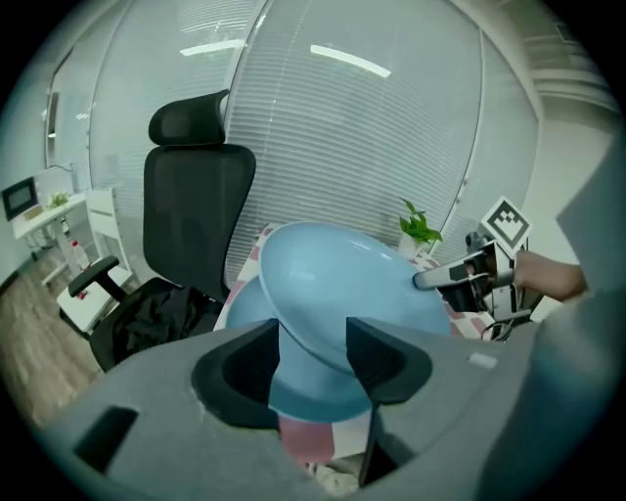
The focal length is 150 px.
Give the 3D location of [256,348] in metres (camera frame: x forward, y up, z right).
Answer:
(0.064, -0.051, -0.029)

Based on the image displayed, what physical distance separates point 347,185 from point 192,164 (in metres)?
0.549

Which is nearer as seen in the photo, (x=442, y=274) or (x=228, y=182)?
(x=442, y=274)

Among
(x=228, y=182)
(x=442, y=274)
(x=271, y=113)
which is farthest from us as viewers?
(x=271, y=113)

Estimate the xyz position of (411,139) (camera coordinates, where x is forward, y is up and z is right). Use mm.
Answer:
(458, 447, 400)

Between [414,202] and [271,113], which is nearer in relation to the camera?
[271,113]

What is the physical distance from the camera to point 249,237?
24.96 inches

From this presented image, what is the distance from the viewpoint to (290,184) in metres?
0.537

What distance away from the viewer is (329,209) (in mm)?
598

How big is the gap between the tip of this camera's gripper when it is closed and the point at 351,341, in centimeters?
3.0

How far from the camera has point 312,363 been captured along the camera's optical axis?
16.4cm

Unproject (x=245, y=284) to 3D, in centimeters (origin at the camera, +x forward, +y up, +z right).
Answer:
(23.2, -6.1, -11.4)

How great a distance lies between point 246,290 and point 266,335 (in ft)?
0.551

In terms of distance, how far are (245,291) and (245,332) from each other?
0.558ft

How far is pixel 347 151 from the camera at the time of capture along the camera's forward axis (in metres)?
0.486

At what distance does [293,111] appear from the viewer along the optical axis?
0.403m

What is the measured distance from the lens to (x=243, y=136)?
431mm

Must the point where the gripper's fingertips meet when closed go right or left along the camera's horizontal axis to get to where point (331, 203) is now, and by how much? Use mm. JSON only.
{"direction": "right", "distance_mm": 63}

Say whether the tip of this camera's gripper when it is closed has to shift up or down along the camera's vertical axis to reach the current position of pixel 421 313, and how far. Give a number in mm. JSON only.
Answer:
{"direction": "down", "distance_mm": 23}

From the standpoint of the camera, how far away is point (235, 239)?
0.632 meters

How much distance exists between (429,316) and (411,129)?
689mm

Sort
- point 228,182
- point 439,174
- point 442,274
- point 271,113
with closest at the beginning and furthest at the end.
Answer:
point 442,274 → point 228,182 → point 271,113 → point 439,174

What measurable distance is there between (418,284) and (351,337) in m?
0.164

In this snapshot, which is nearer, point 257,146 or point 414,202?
point 257,146

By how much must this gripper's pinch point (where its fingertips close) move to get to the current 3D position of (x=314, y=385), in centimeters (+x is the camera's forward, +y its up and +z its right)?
(3.2, -11.4, -0.7)

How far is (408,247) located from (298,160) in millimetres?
536

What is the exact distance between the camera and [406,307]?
0.156 metres
